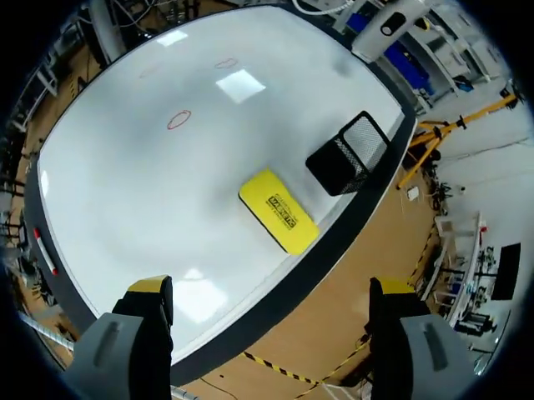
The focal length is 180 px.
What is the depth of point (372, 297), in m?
0.079
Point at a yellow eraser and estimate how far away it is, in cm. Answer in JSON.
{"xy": [265, 196], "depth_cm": 20.9}
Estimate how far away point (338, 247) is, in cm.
25.8
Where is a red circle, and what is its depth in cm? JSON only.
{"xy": [186, 112], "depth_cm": 21.9}
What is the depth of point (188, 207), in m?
0.209
